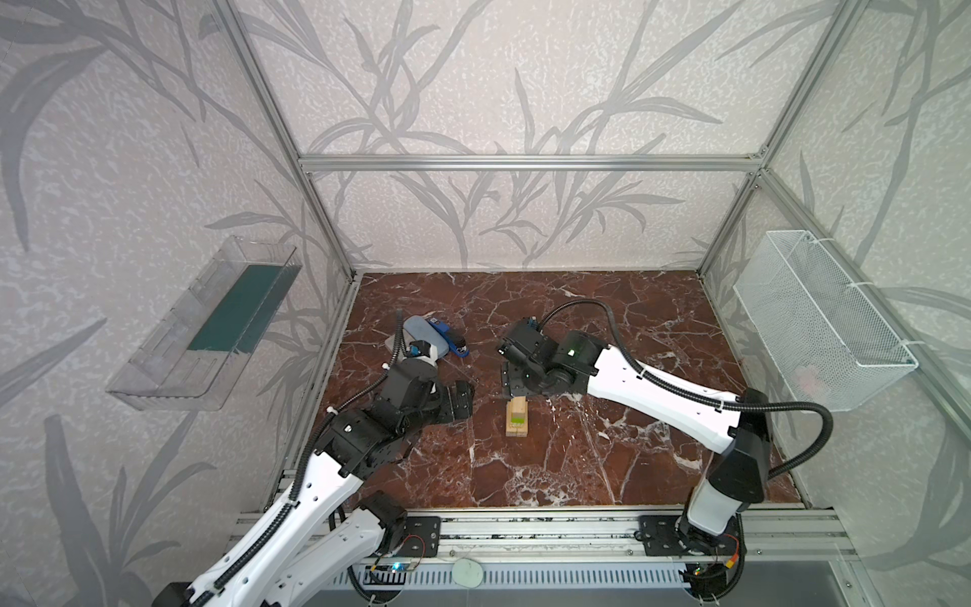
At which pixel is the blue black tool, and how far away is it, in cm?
(456, 342), 101.2 cm
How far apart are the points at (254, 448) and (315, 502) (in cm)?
52.1
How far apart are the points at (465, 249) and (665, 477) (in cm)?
85.1
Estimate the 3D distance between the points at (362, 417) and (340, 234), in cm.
82.0
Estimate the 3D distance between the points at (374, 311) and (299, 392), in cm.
29.7
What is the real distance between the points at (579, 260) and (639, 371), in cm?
81.3
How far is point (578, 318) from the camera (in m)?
1.122
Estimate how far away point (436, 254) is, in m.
1.235
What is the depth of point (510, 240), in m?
1.190
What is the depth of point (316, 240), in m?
1.100
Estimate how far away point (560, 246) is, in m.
1.224
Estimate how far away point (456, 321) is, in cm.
111.5
